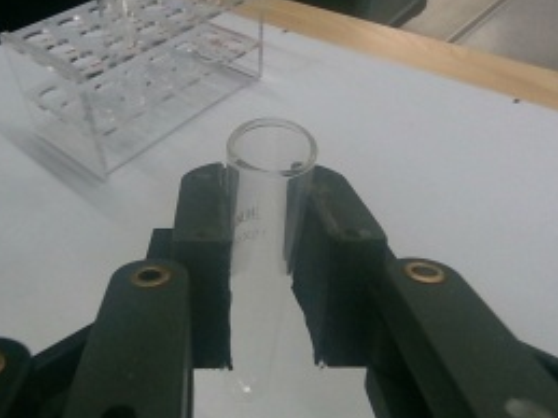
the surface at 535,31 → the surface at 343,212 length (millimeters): 2263
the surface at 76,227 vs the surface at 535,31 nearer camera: surface at 76,227
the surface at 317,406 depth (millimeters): 190
